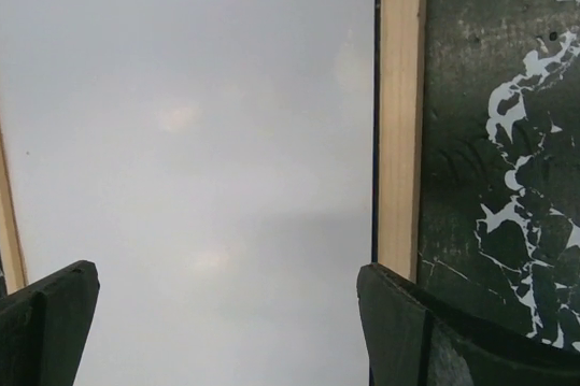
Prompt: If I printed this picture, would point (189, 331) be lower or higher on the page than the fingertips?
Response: lower

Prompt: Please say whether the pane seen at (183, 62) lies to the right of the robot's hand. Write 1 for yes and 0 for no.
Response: 0

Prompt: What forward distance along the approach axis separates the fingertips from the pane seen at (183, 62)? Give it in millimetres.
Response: 180

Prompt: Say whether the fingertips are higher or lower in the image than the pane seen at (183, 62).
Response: lower

